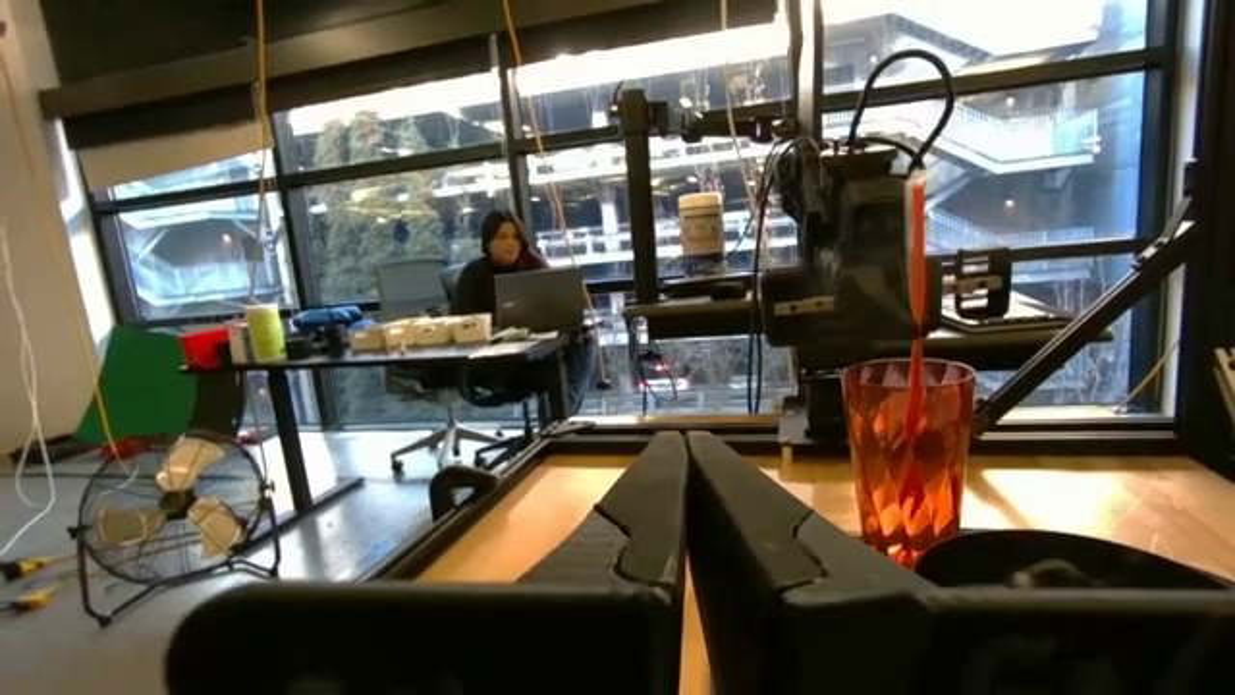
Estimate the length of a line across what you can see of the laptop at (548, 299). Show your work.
Physical size ≈ 34.5 cm
Edge pixels: (497, 304), (583, 297)
Size in the image = √((583 − 497)² + (304 − 297)²) = 86 px
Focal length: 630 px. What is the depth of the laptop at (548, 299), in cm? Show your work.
Depth = focal length × physical size ÷ size in the image = 630 × 34.5 ÷ 86 = 252.7 cm
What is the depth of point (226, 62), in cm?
370.2
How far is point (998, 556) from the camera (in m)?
0.41
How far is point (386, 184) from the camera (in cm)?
370.9
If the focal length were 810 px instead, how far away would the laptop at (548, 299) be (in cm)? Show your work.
Depth = focal length × physical size ÷ size in the image = 810 × 34.5 ÷ 86 = 324.9 cm
